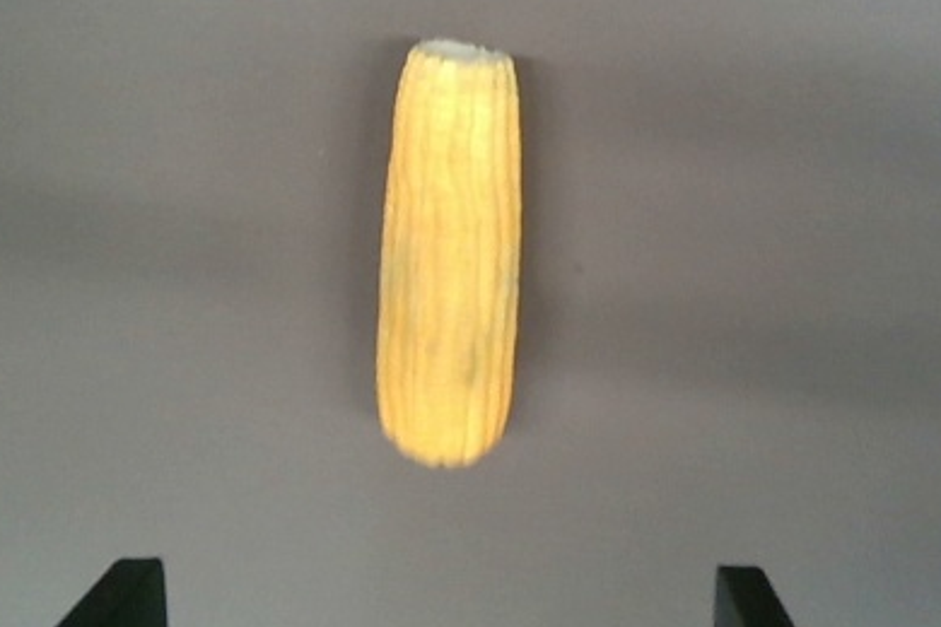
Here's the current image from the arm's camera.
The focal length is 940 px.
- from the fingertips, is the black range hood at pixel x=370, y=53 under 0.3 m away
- I don't see the black range hood anywhere in the frame.
